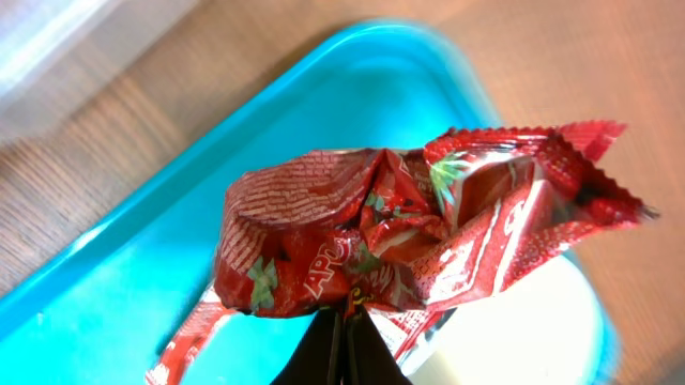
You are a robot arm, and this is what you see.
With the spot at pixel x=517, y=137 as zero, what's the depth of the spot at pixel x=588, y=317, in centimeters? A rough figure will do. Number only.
14
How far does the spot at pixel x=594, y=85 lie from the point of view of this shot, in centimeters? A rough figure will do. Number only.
20
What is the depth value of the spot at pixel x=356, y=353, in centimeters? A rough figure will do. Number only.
6
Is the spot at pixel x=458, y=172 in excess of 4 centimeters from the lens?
Yes
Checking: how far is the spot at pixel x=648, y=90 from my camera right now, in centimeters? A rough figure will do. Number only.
20
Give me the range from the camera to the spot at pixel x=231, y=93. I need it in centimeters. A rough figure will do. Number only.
17
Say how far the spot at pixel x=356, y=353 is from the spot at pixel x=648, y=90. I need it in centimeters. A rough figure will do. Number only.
24
